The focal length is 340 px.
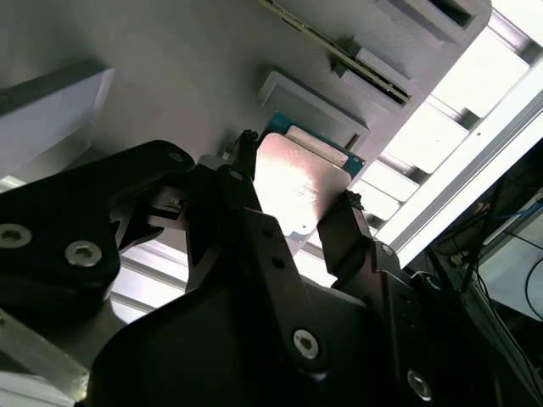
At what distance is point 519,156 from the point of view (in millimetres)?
192

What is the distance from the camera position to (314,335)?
65mm

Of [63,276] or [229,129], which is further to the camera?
[229,129]

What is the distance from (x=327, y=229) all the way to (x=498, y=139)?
4.70 inches

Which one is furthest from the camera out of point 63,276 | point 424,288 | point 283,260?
point 424,288

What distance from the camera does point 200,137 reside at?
18.4 centimetres

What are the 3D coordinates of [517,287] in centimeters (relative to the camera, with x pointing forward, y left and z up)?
(120.2, -89.3, -30.8)

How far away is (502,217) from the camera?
0.961m

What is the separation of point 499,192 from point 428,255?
0.292 metres

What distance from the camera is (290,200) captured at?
148 millimetres

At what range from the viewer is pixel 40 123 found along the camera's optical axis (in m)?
0.127

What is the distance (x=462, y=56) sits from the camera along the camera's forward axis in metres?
0.164

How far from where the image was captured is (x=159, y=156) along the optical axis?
4.07 inches

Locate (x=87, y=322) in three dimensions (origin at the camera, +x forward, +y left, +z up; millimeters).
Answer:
(63, 34, -23)

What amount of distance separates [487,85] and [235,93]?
13.0cm

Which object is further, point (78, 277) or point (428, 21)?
point (428, 21)

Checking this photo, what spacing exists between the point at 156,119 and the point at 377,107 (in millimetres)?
116

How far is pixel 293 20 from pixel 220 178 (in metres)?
0.075

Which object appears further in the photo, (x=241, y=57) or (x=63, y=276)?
(x=241, y=57)

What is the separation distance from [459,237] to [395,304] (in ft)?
4.083

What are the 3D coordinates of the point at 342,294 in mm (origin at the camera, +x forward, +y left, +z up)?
(92, -20, -25)

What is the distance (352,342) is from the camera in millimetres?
76

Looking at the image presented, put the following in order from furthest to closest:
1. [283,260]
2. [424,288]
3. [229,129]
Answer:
[229,129]
[424,288]
[283,260]
